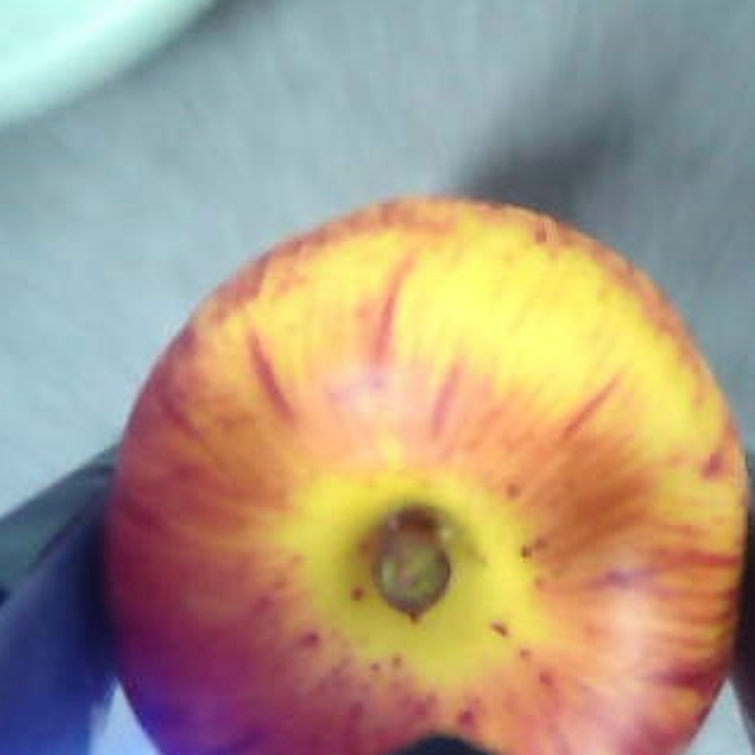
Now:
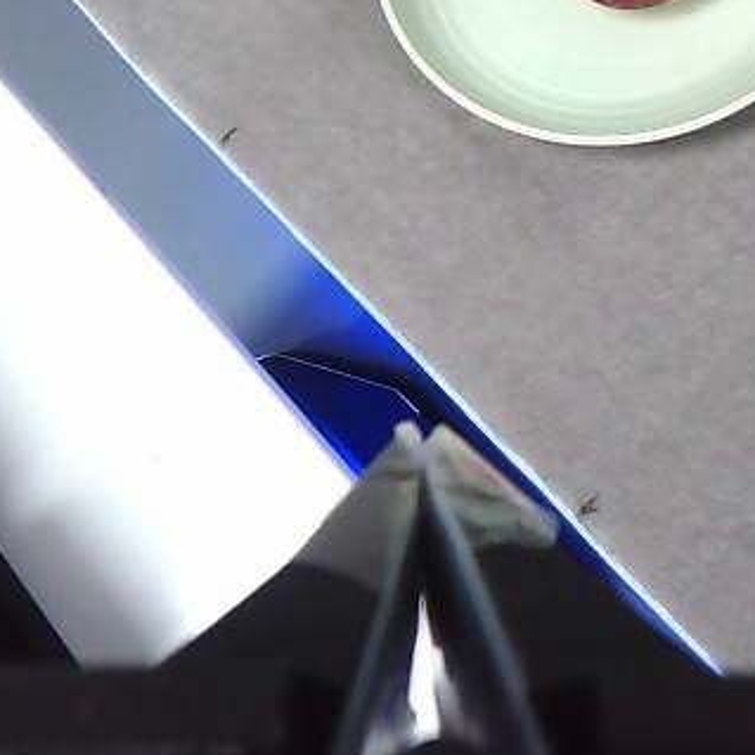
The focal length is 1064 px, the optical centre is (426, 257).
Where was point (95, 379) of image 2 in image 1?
out of view
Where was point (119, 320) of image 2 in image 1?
out of view
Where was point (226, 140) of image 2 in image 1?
out of view
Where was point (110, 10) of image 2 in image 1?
out of view
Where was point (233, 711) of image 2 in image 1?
on the gripper
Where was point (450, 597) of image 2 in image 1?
on the gripper
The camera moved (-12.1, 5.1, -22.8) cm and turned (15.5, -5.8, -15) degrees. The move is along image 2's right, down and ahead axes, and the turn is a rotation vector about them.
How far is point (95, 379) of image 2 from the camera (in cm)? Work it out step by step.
In image 1: out of view, so can't triangulate
Estimated depth: about 44.1 cm
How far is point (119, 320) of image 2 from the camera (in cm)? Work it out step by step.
In image 1: out of view, so can't triangulate
Estimated depth: about 44.7 cm
